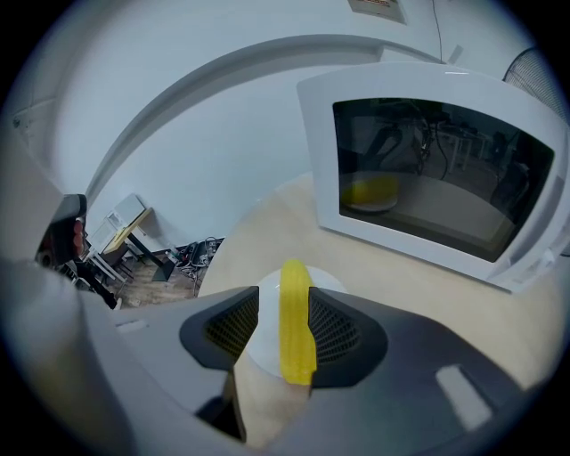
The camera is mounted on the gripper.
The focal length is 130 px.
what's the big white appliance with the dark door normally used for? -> it's a microwave, used for heating up food.
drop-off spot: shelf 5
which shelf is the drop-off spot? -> shelf 5
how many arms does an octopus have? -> eight arms
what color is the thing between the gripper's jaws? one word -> yellow
Please report the distance between the lens and the point at (384,183). Report lengths in cm. Roughly is fine. Spell it out. -> fourteen centimetres
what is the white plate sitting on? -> a round light-colored table
